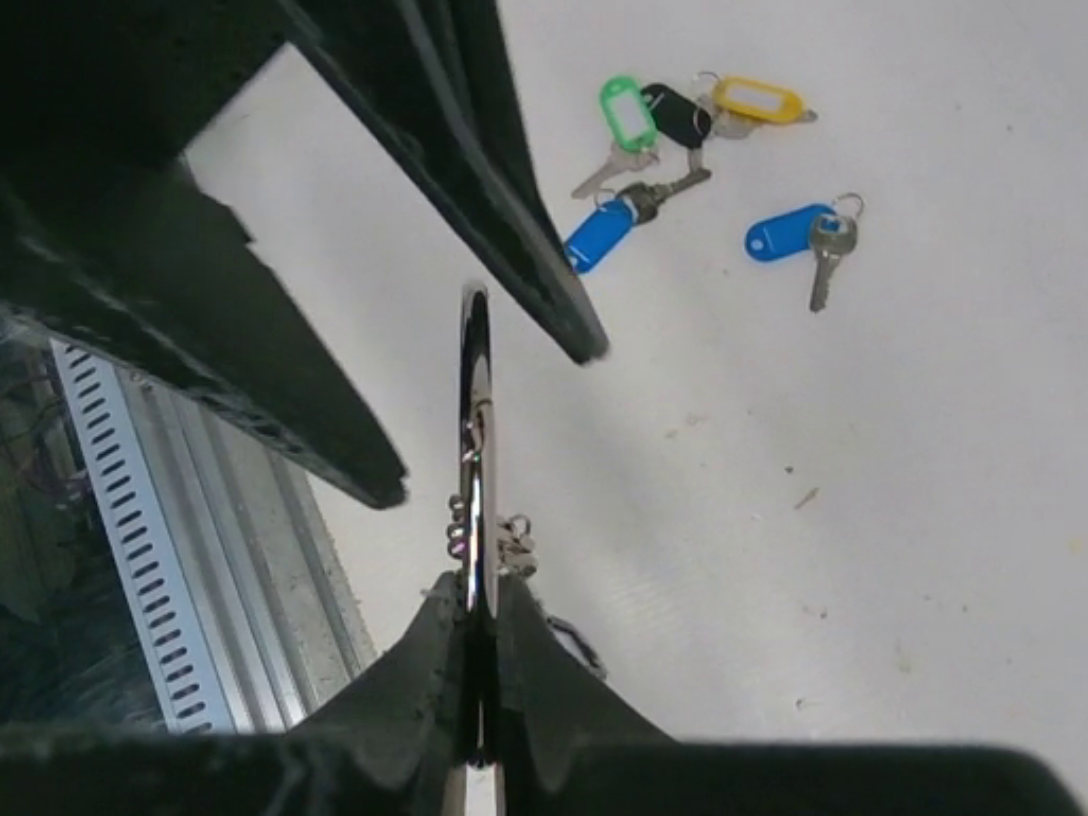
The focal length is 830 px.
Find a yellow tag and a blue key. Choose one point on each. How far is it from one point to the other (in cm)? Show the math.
Yellow tag: at (758, 100), depth ≈ 44.5 cm
Blue key: at (607, 223), depth ≈ 45.0 cm
Gap across the image ≈ 10.5 cm
Depth gap = 45.0 - 44.5 = 0.5 cm
Distance = √(gap across the image² + depth gap²) = √(10.5² + 0.5²) = 10.5 cm
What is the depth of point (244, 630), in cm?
45.7
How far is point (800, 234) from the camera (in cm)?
42.7
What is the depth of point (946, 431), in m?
0.398
